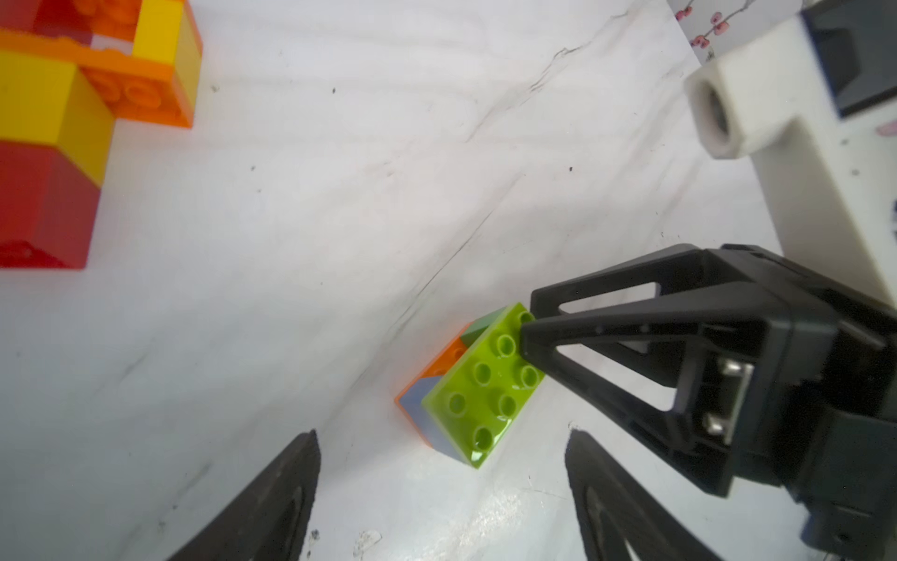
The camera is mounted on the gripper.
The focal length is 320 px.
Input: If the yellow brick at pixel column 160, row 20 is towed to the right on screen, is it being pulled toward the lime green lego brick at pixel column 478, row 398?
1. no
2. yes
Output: 2
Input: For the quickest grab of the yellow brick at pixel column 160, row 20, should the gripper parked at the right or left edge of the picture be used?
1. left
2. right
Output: 1
